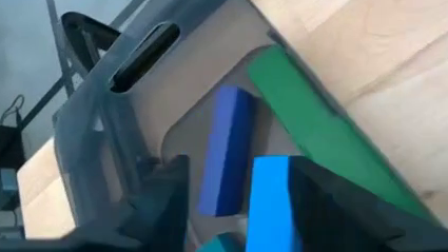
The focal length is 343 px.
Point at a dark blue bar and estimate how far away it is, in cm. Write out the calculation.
Pixel: (225, 150)
Opposite edges: (218, 217), (238, 86)
Span in pixels = sqrt((238 - 218)^2 + (217 - 86)^2) = 133 px
Actual span: about 7.6 cm
Depth = focal length * actual span / span in pixels = 343 * 7.6 / 133 = 19.6 cm
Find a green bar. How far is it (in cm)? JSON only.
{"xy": [319, 134], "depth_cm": 16.7}
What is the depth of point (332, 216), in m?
0.07
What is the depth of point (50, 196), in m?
0.34
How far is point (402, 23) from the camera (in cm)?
17.8
